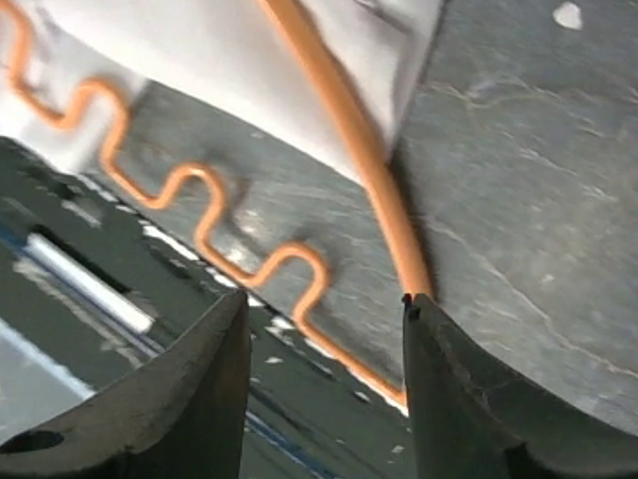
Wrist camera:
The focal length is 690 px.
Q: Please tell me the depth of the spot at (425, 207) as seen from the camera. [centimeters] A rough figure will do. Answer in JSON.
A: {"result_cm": 23}
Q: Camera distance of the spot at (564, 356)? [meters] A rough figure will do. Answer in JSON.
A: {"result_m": 0.23}
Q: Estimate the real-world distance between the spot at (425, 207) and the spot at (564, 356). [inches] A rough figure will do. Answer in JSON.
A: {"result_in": 3}
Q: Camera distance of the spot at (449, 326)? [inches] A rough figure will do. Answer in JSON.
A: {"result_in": 5}
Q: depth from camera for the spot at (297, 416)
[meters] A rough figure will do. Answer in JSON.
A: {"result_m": 0.30}
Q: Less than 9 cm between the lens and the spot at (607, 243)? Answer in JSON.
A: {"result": false}
